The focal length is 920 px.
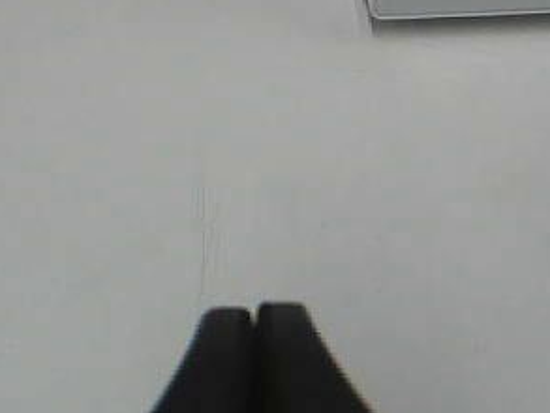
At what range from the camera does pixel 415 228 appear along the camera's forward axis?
1.437ft

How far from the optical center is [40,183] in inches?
18.30

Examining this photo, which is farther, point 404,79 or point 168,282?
point 404,79

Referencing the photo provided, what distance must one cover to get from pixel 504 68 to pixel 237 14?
0.157 meters

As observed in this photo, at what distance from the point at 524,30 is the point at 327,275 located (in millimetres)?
201

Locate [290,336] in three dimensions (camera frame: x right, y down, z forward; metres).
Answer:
(0.002, 0.015, 0.110)

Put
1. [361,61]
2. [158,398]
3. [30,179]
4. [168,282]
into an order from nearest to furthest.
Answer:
[158,398]
[168,282]
[30,179]
[361,61]

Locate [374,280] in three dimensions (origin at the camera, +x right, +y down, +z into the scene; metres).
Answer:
(0.045, 0.033, 0.421)

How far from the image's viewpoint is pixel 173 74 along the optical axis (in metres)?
0.512

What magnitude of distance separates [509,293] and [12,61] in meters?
0.302

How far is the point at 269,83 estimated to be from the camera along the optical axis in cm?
50.4

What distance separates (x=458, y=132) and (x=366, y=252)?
0.091 metres

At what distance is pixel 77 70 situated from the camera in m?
0.516

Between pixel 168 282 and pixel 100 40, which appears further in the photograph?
pixel 100 40

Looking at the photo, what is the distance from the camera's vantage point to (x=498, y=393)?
0.384 m

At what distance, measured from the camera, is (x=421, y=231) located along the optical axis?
437 mm

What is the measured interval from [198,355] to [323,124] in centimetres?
38.7

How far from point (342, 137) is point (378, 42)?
7.7 cm

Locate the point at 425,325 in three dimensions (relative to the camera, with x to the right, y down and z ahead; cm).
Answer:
(6.5, 5.1, 40.5)

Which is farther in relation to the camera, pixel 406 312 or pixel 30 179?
pixel 30 179

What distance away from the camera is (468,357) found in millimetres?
395

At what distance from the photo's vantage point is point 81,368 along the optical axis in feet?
1.304

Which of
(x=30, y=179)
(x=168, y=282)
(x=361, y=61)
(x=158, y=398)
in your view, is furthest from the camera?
(x=361, y=61)
